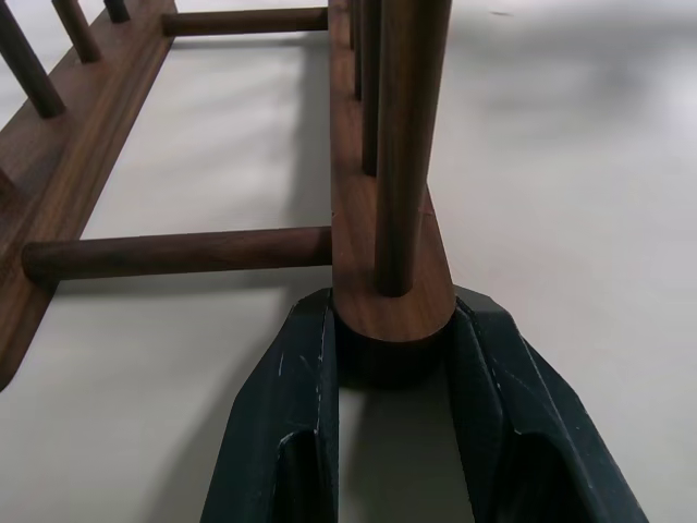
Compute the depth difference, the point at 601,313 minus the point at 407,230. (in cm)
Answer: The point at 601,313 is farther from the camera than the point at 407,230 by 3.9 centimeters.
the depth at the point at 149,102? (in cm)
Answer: The distance from the camera to the point at 149,102 is 19.0 centimeters.
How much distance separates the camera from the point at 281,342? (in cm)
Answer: The camera is separated from the point at 281,342 by 7.6 centimeters.
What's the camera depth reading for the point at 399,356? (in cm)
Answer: Measured from the camera, the point at 399,356 is 8.1 centimeters away.
